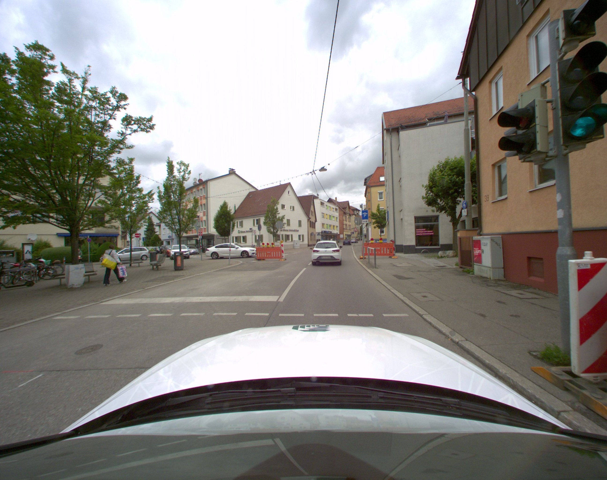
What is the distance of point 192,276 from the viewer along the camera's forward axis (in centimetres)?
1023

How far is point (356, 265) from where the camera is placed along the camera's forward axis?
498 inches

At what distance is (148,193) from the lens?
36.9 feet

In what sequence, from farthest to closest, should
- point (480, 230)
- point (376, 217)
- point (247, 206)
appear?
point (247, 206) > point (376, 217) > point (480, 230)

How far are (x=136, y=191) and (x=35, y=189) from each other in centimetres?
375

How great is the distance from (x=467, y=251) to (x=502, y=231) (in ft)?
10.0

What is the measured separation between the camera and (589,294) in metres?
2.07

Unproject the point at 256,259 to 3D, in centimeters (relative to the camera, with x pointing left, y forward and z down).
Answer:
(412, 1814, 167)

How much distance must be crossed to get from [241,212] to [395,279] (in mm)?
35054

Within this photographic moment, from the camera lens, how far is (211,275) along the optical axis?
10.5 m

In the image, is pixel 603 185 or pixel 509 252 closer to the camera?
pixel 603 185

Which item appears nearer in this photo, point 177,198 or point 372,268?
point 372,268

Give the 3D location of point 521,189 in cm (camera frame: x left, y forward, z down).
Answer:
(-591, 627, -133)

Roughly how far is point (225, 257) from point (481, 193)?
2054 centimetres

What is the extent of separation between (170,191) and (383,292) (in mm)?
14402

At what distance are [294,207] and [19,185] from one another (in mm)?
32820

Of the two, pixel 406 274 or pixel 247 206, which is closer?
pixel 406 274

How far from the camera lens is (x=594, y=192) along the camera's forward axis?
4.35 meters

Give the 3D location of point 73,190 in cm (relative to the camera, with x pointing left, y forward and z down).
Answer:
(778, 756, -158)

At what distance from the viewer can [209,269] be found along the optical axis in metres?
12.7

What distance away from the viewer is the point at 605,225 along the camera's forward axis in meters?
4.12

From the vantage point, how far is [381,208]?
4158 cm

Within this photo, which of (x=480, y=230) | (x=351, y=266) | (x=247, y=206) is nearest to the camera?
(x=480, y=230)
